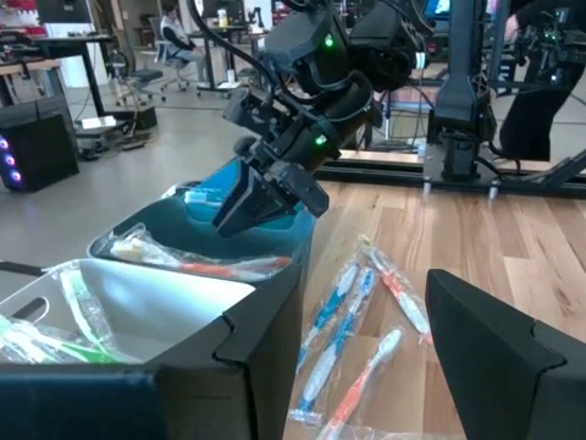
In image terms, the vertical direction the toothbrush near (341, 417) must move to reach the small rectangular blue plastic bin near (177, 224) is up.
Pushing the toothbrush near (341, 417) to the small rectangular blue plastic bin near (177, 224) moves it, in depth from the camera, farther
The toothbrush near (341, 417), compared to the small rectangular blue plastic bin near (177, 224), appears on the right side in the image.
